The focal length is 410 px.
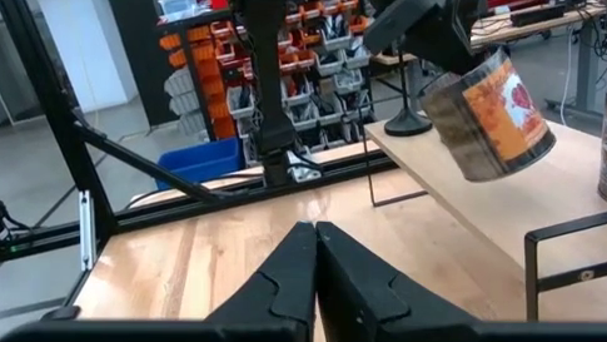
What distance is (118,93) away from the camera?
16.508 feet

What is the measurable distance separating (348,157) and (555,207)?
543 mm

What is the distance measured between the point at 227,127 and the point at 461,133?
8.350 ft

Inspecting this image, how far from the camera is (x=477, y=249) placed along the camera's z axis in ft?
1.837

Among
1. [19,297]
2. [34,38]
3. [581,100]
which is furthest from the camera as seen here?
[581,100]

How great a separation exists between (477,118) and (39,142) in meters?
5.584

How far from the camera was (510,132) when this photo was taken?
329 millimetres

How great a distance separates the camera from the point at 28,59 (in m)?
0.640

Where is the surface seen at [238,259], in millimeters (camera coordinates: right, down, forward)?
(-105, 142, 639)

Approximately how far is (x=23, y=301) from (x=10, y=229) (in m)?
1.732

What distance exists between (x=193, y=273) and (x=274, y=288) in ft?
1.969

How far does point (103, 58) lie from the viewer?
4.875 meters

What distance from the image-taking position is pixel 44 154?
4.229 metres

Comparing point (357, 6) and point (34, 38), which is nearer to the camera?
point (34, 38)

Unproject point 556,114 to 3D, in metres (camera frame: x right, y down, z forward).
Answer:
(1.805, -0.404, 3.019)

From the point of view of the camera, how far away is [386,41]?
0.315 metres

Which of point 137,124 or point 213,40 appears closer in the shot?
point 213,40

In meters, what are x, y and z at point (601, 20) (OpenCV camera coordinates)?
(1.907, -0.966, 2.721)

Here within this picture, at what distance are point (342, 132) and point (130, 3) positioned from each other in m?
3.187

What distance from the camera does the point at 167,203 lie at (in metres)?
0.847

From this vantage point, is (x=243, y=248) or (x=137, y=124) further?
(x=137, y=124)

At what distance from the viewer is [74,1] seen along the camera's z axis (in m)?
4.622

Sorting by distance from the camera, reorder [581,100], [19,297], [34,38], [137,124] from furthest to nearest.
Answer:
[137,124] → [581,100] → [19,297] → [34,38]
